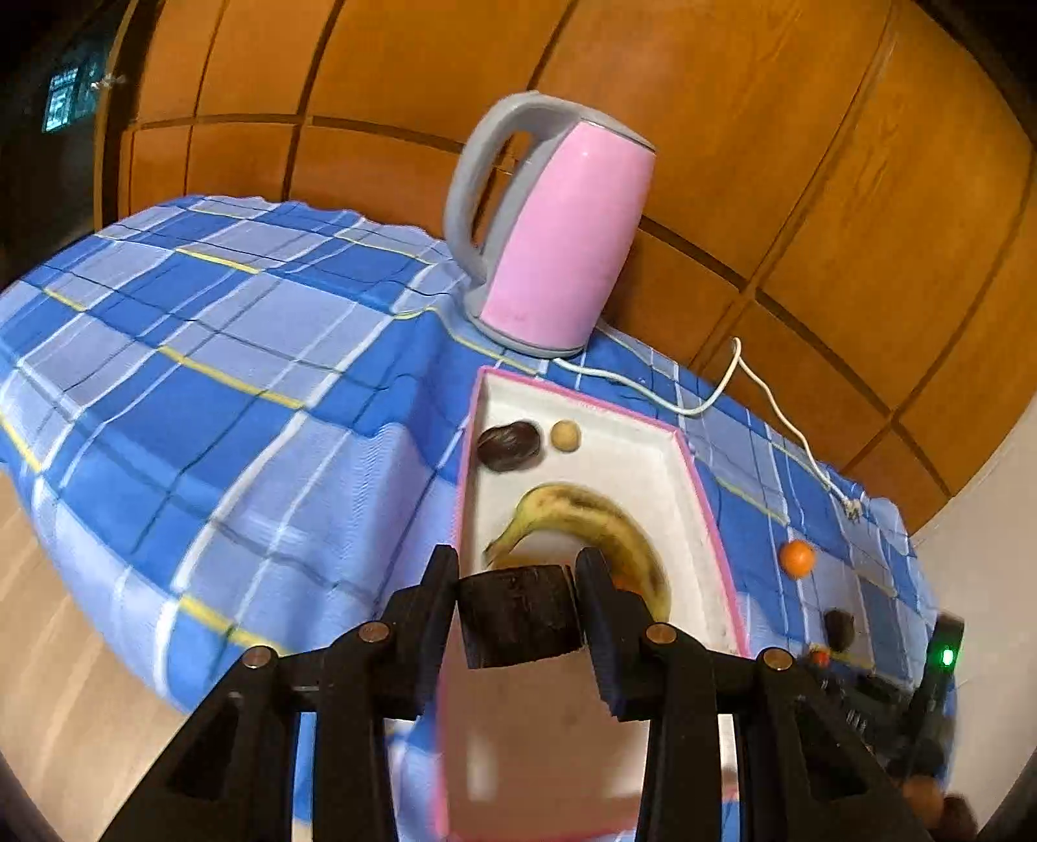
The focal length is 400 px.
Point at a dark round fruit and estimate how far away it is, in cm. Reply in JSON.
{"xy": [509, 445], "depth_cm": 24.3}
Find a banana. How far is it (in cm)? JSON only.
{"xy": [584, 519], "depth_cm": 24.0}
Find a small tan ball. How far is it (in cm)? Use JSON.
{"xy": [564, 434], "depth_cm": 29.6}
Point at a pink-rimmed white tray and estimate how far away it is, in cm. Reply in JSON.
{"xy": [642, 454], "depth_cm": 34.3}
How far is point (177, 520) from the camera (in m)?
0.157
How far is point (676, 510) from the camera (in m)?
0.309
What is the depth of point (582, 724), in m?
0.170
